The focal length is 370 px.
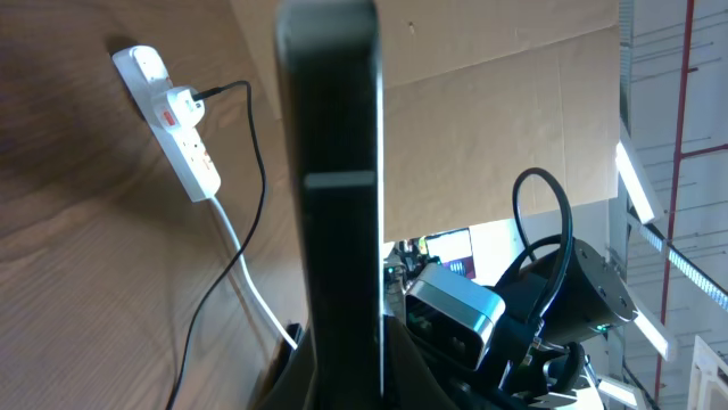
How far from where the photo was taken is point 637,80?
289.6cm

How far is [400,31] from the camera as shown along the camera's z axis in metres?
0.788

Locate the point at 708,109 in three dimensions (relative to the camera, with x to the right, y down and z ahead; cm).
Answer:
(272.5, -76.2, 292.5)

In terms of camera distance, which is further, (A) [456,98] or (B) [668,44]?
(B) [668,44]

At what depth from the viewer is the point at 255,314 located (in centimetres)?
61.7

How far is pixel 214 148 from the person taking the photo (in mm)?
605

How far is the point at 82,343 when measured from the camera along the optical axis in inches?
12.79

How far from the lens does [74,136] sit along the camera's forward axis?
36.1 centimetres

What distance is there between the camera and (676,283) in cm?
353.8

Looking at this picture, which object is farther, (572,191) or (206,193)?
(572,191)

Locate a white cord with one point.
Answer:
(245, 270)

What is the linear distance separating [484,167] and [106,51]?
773 mm

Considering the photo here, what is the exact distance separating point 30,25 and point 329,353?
458 millimetres

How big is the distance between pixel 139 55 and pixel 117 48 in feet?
0.105

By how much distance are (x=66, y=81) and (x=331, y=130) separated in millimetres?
449

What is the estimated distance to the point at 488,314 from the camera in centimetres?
17.3

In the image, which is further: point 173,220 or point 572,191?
point 572,191

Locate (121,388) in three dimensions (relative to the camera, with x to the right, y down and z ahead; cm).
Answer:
(-23.7, 17.6, 35.1)
